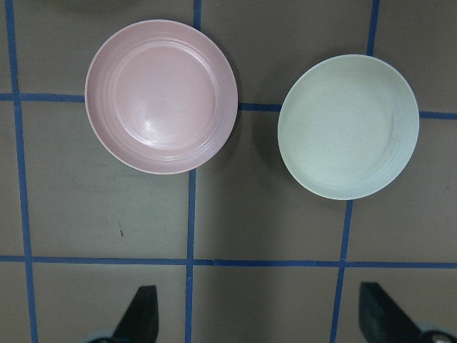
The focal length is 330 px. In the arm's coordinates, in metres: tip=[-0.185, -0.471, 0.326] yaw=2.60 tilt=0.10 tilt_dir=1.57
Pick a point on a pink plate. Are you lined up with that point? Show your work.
Pink plate: pixel (161, 94)
Spot straight below the gripper: (226, 167)
Offset right in the image ≈ -0.092 m
Offset up in the image ≈ 0.106 m
Image right, in the arm's axes = (cos(yaw), sin(yaw)) = (cos(2.60), sin(2.60)) = (-0.857, 0.516)
Image up, in the arm's axes = (-sin(yaw), cos(yaw)) = (-0.516, -0.857)
Move = offset right × image right + offset up × image up = -0.092 × (-0.857, 0.516) + 0.106 × (-0.516, -0.857) = (0.024, -0.138) m
Target = tip + move = (-0.185, -0.471) + (0.024, -0.138) = (-0.161, -0.609) m
Length of the move = √(0.024² + (-0.138)²) = 0.140 m
Lined up (within 0.02 m)? 0.140 ≥ 0.02, so no
